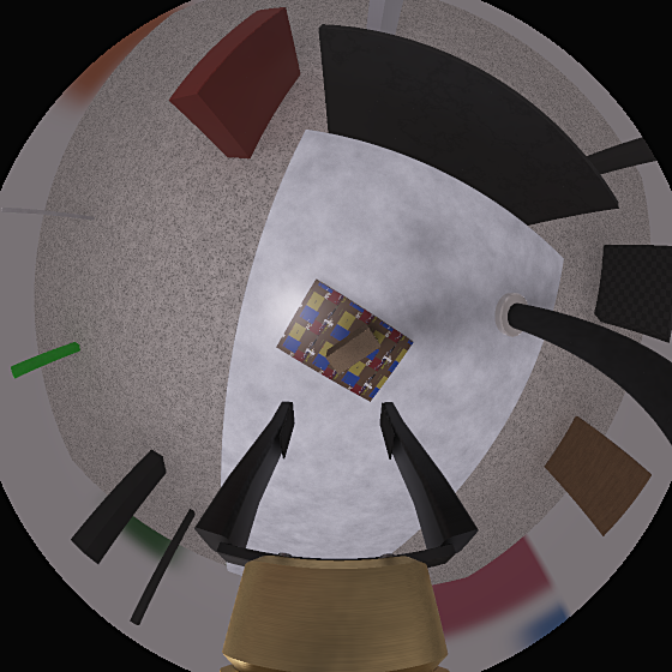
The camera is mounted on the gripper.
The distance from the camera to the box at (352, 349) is 33.8 cm.
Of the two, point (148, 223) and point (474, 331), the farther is point (148, 223).
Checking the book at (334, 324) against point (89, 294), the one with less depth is the book at (334, 324).
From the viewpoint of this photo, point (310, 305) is 36.7 cm away.
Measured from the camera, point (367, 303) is 37.9 cm away.
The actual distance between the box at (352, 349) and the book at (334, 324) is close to 5.9 cm.
